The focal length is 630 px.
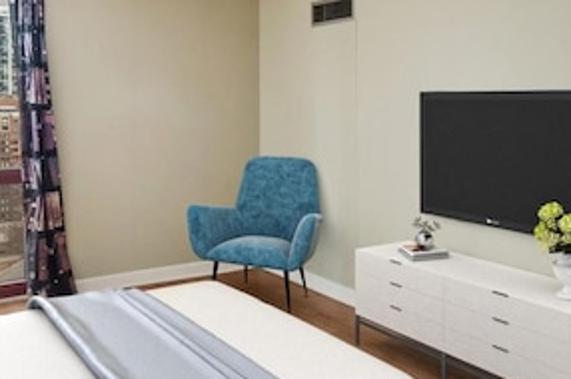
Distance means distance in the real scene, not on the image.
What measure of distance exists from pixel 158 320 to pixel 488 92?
2.34 metres

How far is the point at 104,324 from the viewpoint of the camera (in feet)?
8.47

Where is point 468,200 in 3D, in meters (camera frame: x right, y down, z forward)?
(1.09, 0.06, 3.95)

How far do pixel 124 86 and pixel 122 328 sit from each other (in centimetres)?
283

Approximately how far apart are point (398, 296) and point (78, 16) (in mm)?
3063

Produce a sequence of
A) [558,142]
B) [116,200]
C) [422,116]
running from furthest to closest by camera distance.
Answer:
[116,200] > [422,116] > [558,142]

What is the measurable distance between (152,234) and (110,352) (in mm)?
2937

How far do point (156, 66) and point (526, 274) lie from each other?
3.14 meters

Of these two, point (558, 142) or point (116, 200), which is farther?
point (116, 200)

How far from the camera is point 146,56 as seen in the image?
5.01m

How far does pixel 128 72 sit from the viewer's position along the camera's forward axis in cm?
494

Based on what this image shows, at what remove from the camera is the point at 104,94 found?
484 cm

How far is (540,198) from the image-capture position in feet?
11.7

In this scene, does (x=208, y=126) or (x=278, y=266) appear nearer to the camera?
(x=278, y=266)

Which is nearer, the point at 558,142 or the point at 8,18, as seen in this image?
the point at 558,142

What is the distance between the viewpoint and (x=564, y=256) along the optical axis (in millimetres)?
3204

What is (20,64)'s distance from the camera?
439 cm

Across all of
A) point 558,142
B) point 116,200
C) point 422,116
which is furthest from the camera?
point 116,200

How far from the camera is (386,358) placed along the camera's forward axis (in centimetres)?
389

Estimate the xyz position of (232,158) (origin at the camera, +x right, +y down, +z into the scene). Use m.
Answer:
(-0.48, -0.28, 5.59)

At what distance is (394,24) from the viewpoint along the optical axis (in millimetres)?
4356

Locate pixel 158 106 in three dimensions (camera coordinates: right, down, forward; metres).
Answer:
(-1.06, -0.69, 5.13)

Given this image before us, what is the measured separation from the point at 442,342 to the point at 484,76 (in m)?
1.55
